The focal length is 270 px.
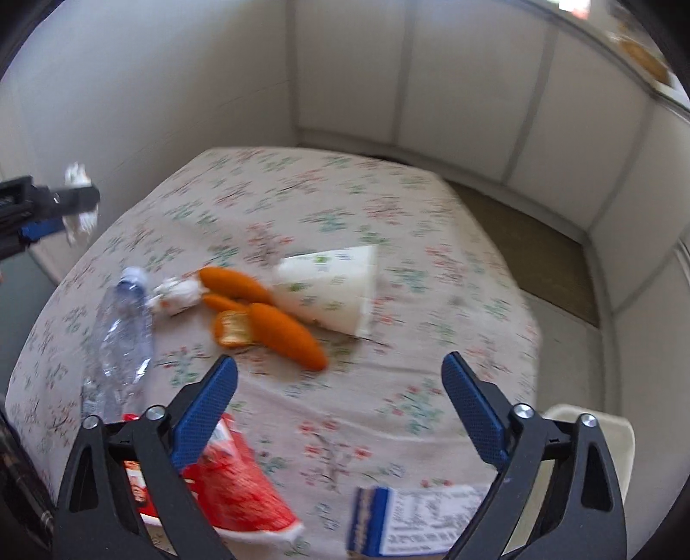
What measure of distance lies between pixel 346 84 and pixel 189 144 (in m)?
0.529

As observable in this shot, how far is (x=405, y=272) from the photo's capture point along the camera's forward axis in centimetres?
26.2

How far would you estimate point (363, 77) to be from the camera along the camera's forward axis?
25.45 inches

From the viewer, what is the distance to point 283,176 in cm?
34.0

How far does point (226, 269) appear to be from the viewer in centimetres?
23.7

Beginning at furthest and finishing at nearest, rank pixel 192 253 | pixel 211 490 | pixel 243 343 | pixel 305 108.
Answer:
1. pixel 305 108
2. pixel 192 253
3. pixel 243 343
4. pixel 211 490

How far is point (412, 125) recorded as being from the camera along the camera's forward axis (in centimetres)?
72.3

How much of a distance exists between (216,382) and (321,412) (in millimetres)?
118

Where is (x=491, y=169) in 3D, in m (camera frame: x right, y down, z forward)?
(0.494, -0.379, 0.706)

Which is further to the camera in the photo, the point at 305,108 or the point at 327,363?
the point at 305,108

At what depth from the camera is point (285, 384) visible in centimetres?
19.5

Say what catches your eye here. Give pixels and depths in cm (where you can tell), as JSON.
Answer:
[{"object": "clear plastic bottle", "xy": [118, 336]}, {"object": "red wrapper", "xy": [233, 486], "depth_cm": 10.0}, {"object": "white paper cup", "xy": [332, 288], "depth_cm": 20.6}]

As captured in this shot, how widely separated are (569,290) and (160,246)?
3.168 ft

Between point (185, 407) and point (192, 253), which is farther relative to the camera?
point (192, 253)

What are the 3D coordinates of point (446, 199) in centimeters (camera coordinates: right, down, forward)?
(15.7, -12.6, 35.5)

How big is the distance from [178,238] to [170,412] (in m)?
0.278

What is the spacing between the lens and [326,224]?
0.953ft

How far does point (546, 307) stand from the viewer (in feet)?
1.794
